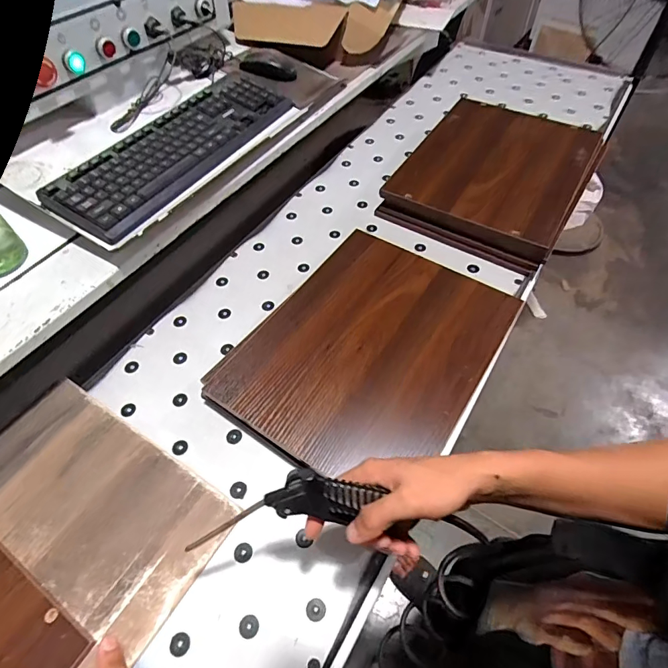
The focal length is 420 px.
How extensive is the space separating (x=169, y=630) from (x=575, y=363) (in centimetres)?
174.8

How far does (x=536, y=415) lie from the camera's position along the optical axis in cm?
158.8

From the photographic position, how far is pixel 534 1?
1.96m

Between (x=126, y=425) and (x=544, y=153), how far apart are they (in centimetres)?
87.4

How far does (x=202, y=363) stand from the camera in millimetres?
628

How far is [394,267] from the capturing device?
2.267ft

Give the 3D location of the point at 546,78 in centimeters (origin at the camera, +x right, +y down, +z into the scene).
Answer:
(53.5, -64.4, 106.9)

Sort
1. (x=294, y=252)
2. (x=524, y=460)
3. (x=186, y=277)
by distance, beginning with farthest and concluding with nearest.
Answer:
(x=186, y=277) → (x=294, y=252) → (x=524, y=460)

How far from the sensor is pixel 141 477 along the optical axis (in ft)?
1.73

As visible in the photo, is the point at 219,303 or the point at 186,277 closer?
the point at 219,303

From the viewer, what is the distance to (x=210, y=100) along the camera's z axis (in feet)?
2.38

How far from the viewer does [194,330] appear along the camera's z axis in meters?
0.67

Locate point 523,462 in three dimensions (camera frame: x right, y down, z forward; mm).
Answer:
(169, 115, 379)

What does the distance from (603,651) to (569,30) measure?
2.28 metres

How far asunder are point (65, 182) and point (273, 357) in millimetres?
369

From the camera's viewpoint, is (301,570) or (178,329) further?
(178,329)

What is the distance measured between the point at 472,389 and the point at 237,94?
0.64 meters

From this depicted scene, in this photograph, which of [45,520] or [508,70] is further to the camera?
[508,70]

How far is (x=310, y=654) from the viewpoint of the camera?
0.43 meters

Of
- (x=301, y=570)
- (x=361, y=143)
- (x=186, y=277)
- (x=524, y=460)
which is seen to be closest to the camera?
(x=524, y=460)

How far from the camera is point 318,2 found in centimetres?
85.5

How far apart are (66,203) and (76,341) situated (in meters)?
0.51

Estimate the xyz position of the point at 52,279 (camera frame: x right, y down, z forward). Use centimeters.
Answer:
(-37.2, -7.2, 56.1)
